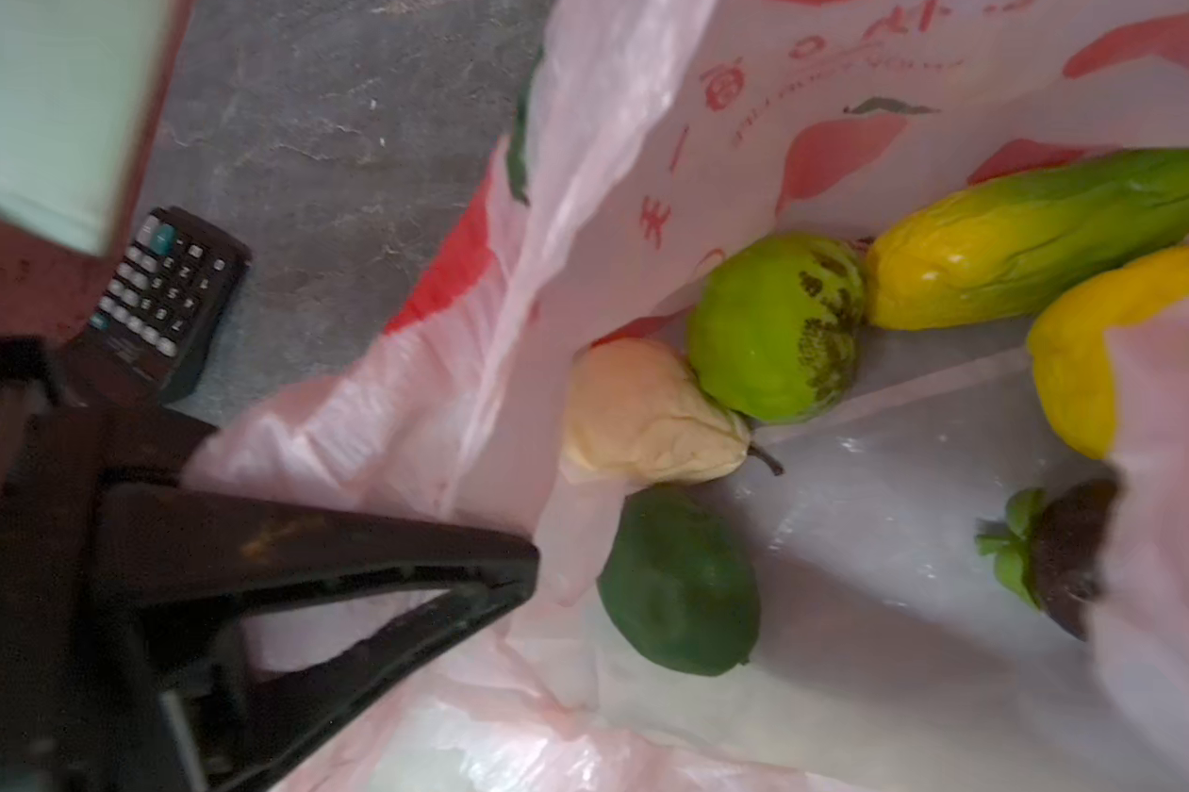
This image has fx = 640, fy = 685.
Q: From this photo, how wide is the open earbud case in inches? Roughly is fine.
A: I don't see the open earbud case anywhere in the frame.
